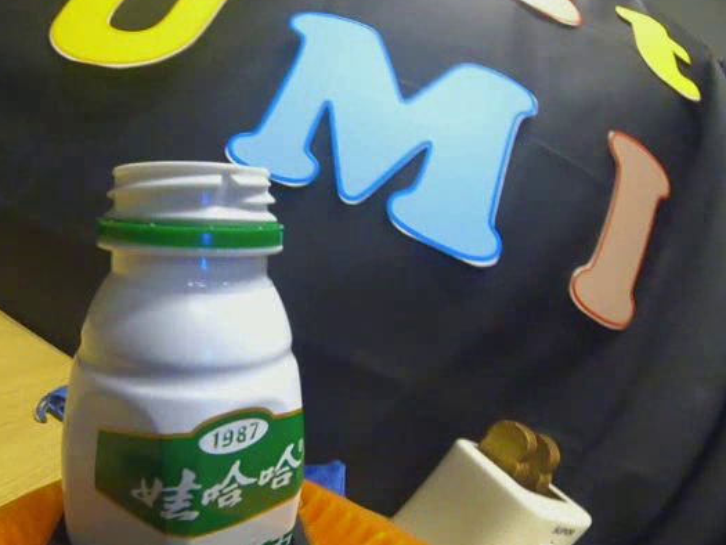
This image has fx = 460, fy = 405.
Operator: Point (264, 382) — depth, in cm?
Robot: 8.2
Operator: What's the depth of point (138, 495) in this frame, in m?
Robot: 0.067
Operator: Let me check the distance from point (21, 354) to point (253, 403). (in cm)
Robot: 52.9
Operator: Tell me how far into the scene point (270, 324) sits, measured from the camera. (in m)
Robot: 0.086
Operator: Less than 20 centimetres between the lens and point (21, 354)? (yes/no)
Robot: no
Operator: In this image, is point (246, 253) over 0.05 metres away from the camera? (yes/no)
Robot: yes
